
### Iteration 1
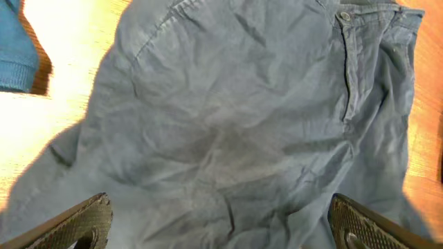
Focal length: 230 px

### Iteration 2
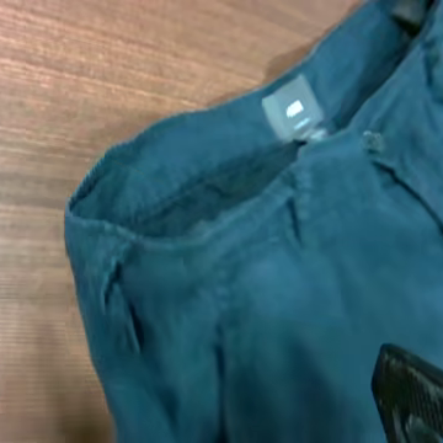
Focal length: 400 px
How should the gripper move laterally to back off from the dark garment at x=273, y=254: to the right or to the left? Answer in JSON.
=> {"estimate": "left"}
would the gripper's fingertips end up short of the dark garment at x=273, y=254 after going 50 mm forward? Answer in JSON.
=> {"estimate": true}
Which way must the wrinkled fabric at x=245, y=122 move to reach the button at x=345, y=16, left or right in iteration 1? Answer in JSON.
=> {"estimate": "right"}
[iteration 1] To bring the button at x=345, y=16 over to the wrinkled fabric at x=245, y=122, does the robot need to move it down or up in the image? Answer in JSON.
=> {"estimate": "down"}
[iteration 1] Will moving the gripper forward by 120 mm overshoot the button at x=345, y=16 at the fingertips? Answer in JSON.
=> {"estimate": false}
